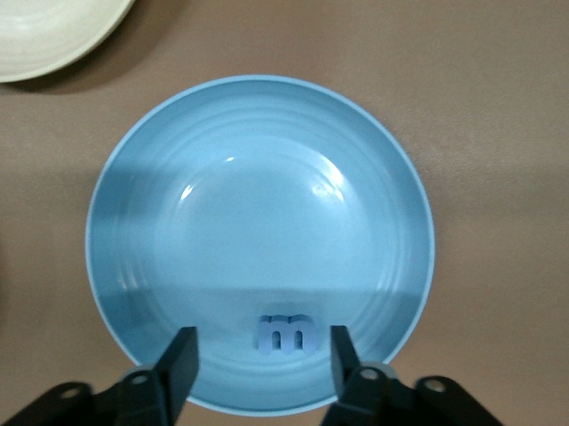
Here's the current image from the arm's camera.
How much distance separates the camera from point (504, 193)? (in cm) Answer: 21.7 centimeters or so.
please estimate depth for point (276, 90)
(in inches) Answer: Estimated at 7.5 inches.
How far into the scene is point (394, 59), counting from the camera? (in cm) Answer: Its depth is about 20.8 centimeters.
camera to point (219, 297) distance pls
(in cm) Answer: Approximately 22.1 centimeters.
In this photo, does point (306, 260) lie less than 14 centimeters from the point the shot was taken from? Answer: Nope.
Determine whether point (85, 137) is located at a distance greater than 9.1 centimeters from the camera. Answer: Yep.
